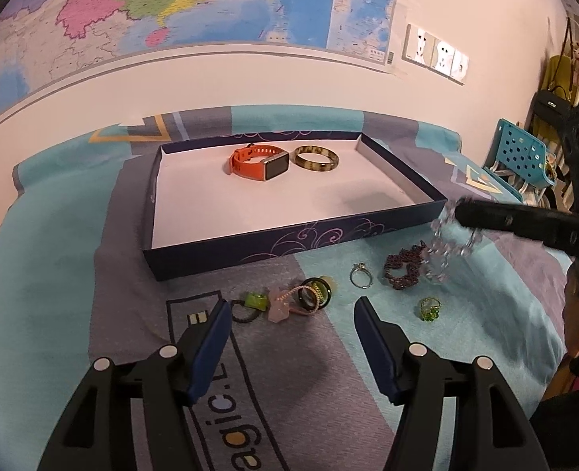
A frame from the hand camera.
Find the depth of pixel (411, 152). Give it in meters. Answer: 0.40 meters
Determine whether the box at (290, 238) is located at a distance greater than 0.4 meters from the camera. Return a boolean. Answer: false
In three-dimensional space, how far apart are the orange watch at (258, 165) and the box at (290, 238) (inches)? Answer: 4 inches
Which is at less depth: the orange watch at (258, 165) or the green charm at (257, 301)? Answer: the green charm
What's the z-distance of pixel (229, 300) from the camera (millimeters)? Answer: 157 millimeters
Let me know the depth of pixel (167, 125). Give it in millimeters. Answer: 316 millimeters
